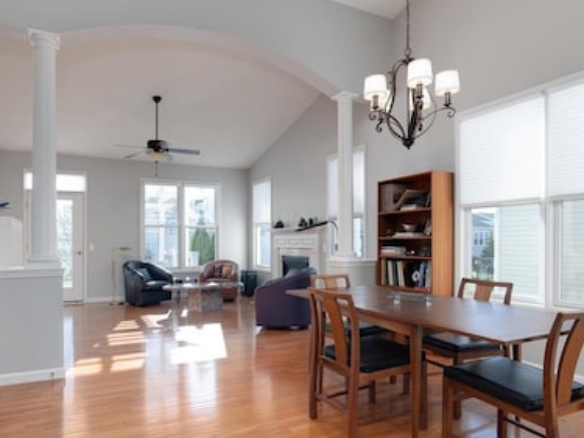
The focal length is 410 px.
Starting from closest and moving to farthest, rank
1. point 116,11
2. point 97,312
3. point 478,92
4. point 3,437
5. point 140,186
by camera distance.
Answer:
point 3,437 < point 116,11 < point 478,92 < point 97,312 < point 140,186

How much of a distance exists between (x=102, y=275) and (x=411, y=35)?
21.2ft

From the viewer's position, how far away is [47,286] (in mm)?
3149

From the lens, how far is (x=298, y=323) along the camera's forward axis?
206 inches

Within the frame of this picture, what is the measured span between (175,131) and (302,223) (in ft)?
8.89

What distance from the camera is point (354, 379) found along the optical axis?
90.6 inches

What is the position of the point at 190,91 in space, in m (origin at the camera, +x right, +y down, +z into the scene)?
(-1.52, -1.85, 6.13)

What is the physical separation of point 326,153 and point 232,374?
424 cm

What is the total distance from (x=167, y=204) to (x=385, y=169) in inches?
191

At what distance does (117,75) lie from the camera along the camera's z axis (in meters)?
5.48

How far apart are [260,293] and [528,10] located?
12.9 feet

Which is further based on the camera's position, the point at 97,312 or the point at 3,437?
the point at 97,312

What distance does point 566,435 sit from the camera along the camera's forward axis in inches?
96.8

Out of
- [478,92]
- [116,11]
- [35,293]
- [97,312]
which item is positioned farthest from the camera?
[97,312]

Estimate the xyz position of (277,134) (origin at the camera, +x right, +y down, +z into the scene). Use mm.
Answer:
(-313, -1538, 7912)

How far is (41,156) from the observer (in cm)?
333

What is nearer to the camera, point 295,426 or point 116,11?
point 295,426

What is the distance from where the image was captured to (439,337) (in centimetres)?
277

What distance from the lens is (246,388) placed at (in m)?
3.06

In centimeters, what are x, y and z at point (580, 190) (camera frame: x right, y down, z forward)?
(227, -20, 353)

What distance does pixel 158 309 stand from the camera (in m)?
6.71

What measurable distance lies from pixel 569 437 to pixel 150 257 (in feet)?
23.9

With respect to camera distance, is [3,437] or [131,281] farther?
[131,281]
